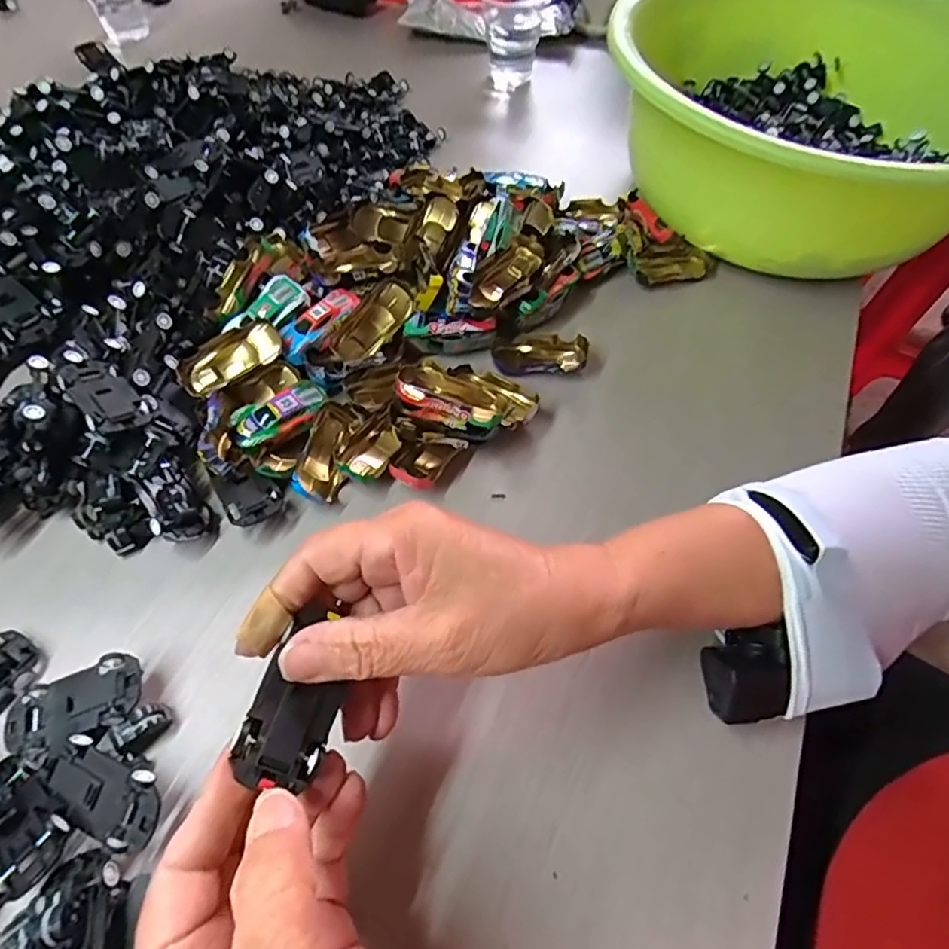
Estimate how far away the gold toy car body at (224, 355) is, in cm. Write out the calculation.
Edges: (181, 383), (277, 332)
Physical size ~ 6.8 cm
Apparent size = sqrt((277 - 181)**2 + (383 - 332)**2) = 109 px
Focal length ~ 600 px
Distance = focal length * physical size / apparent size = 600 * 6.8 / 109 = 37.4 cm
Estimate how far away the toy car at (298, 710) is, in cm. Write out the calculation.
Edges: (335, 598), (251, 789)
Physical size ~ 7.9 cm
Apparent size = sqrt((335 - 251)**2 + (789 - 598)**2) = 209 px
Distance = focal length * physical size / apparent size = 600 * 7.9 / 209 = 22.7 cm
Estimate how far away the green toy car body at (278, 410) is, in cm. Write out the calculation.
Edges: (232, 435), (325, 393)
Physical size ~ 6.3 cm
Apparent size = sqrt((325 - 232)**2 + (435 - 393)**2) = 102 px
Distance = focal length * physical size / apparent size = 600 * 6.3 / 102 = 37.1 cm
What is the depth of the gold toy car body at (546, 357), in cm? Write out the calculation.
Edges: (491, 356), (588, 353)
Physical size ~ 6.6 cm
Apparent size = sqrt((588 - 491)**2 + (356 - 353)**2) = 97 px
Distance = focal length * physical size / apparent size = 600 * 6.6 / 97 = 40.8 cm
